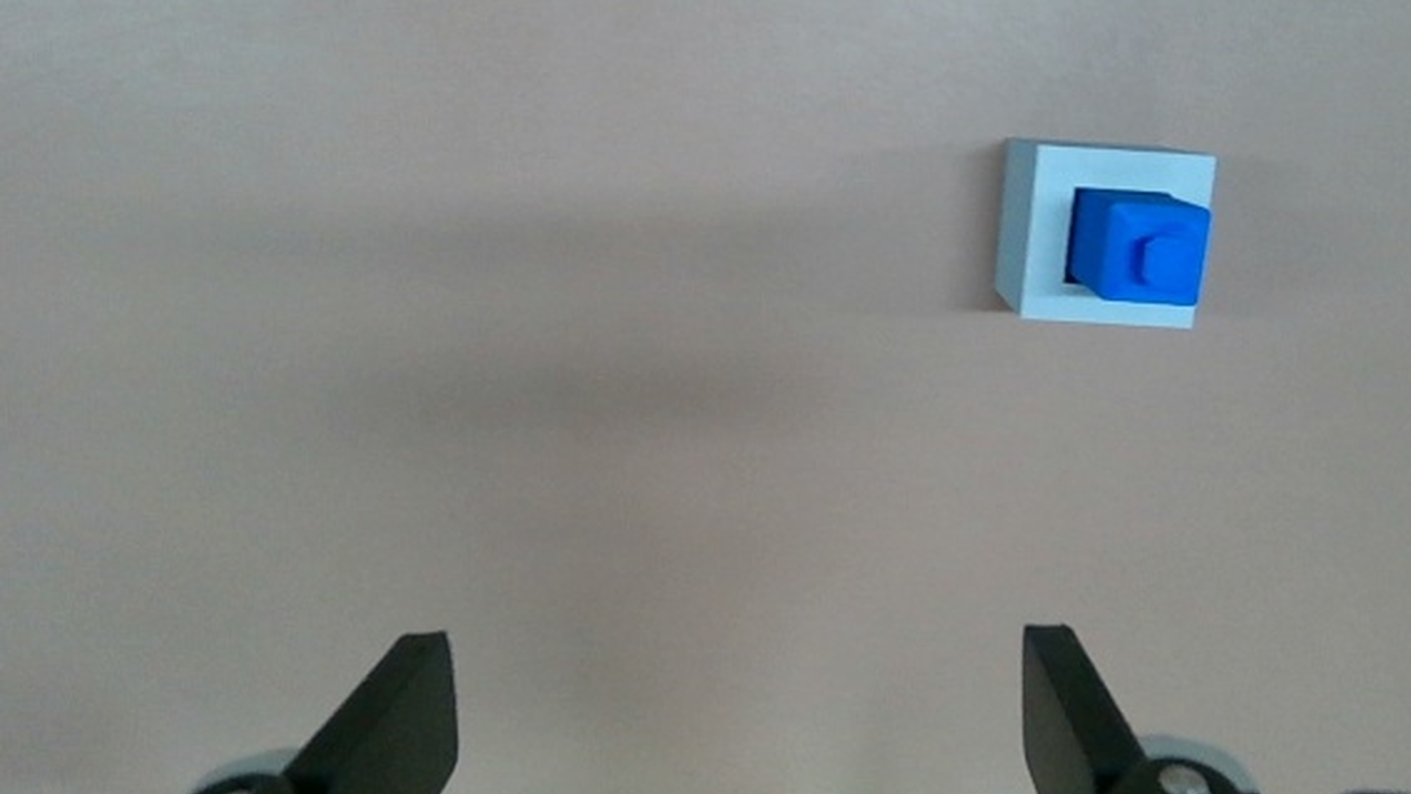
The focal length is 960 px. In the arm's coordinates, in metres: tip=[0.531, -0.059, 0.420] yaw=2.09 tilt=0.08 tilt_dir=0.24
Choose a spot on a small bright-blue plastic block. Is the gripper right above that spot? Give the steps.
Small bright-blue plastic block: pixel (1136, 252)
Spot straight below the gripper: (810, 234)
Offset right in the picture ≈ 0.157 m
Offset up in the picture ≈ 0.006 m
Picture right, in the arm's axes = (cos(yaw), sin(yaw)) = (cos(2.09), sin(2.09)) = (-0.496, 0.868)
Picture up, in the arm's axes = (-sin(yaw), cos(yaw)) = (-0.868, -0.496)
Move = offset right · picture right + offset up · picture up = 0.157 · (-0.496, 0.868) + 0.006 · (-0.868, -0.496) = (-0.083, 0.133) m
New position = tip + move = (0.531, -0.059) + (-0.083, 0.133) = (0.448, 0.074) m
Length of the move = √((-0.083)² + 0.133²) = 0.157 m
Lined up (within 0.02 m)? 0.157 ≥ 0.02, so no
